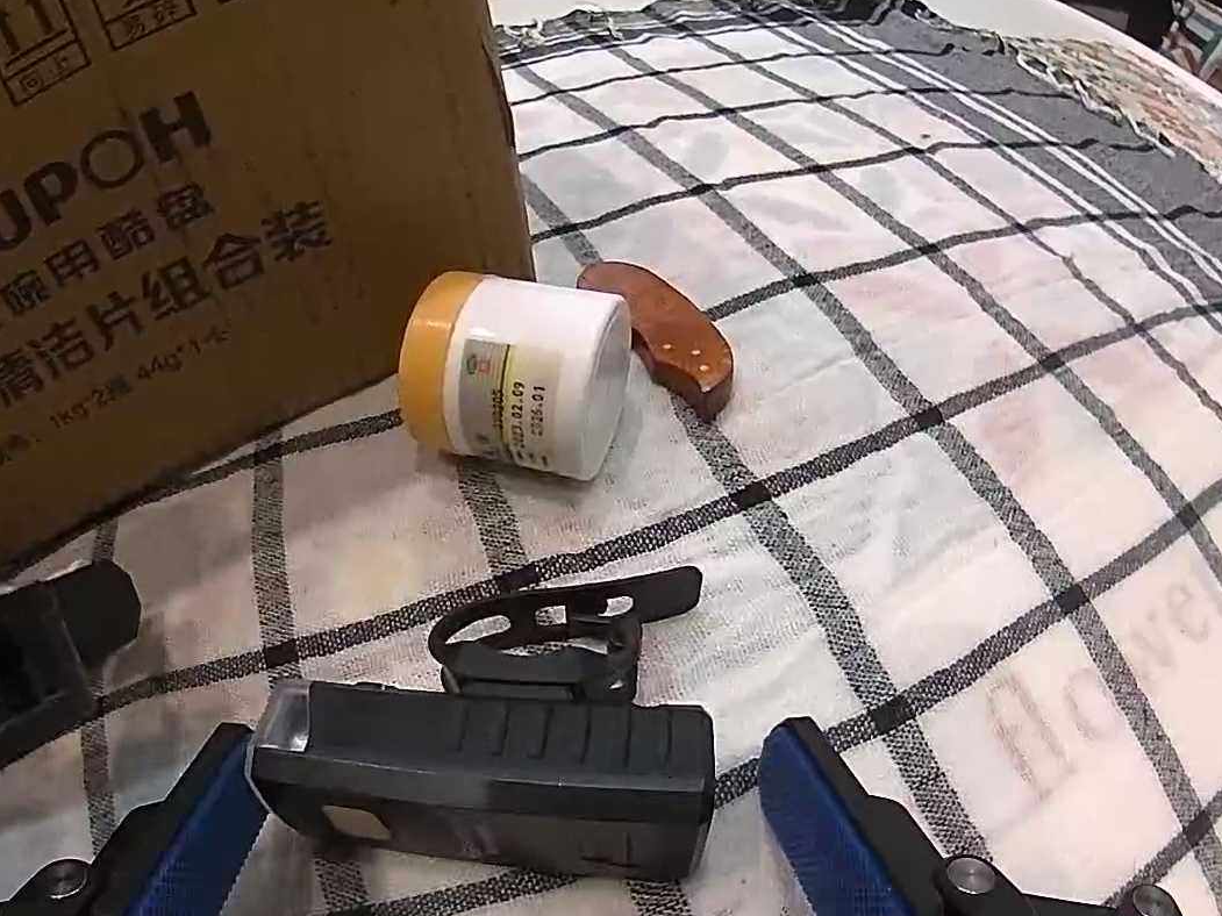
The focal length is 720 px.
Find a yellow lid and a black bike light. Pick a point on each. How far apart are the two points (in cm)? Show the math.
Yellow lid: pixel (436, 359), depth: about 13.6 cm
Black bike light: pixel (483, 781), depth: about 9.5 cm
Gap across the image: about 6.9 cm
Depth gap = 13.6 - 9.5 = 4.1 cm
Distance = sqrt(gap across the image^2 + depth gap^2) = sqrt(6.9^2 + 4.1^2) = 8.0 cm
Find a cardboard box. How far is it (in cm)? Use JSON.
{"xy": [93, 235], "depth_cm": 11.9}
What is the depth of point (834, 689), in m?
0.121
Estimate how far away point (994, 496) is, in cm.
13.6
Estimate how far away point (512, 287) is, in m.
0.138
